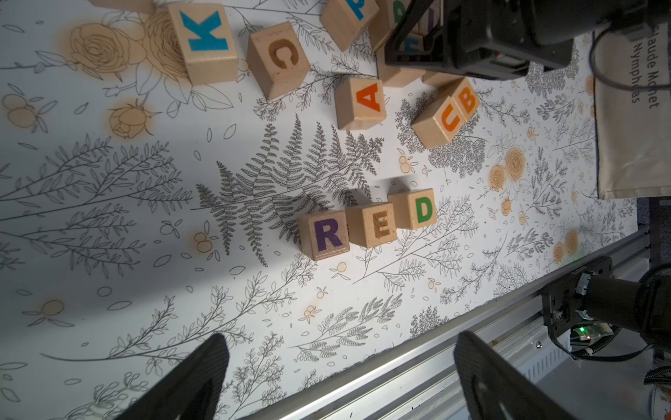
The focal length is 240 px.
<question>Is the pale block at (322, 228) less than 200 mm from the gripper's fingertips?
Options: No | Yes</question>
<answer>Yes</answer>
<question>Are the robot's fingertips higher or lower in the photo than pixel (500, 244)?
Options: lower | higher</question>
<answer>lower</answer>
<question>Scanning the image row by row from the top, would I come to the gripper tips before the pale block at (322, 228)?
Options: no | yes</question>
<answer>no</answer>
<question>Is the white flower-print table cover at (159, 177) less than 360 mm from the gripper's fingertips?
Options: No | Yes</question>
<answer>Yes</answer>
